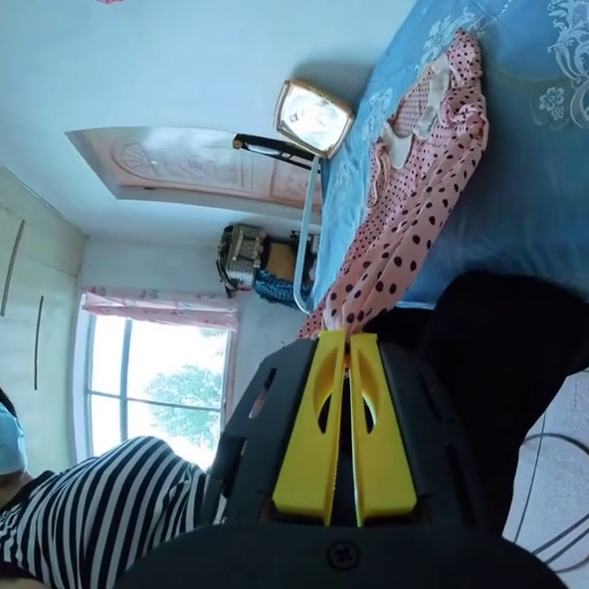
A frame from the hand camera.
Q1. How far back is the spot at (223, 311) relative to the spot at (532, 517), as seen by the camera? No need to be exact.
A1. Around 9 ft deeper.

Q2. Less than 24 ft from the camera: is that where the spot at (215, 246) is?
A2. yep

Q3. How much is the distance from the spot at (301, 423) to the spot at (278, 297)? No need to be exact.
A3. 10 ft or so.

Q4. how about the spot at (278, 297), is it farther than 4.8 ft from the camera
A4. yep

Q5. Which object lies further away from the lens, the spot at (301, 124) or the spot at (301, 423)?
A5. The spot at (301, 124), by depth.

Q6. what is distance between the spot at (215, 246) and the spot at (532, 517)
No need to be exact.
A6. Best guess: 11 ft.

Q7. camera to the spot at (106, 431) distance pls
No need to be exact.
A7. The camera is 10 ft from the spot at (106, 431).

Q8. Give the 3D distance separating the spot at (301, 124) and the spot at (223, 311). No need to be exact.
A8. Roughly 8 ft in a straight line.

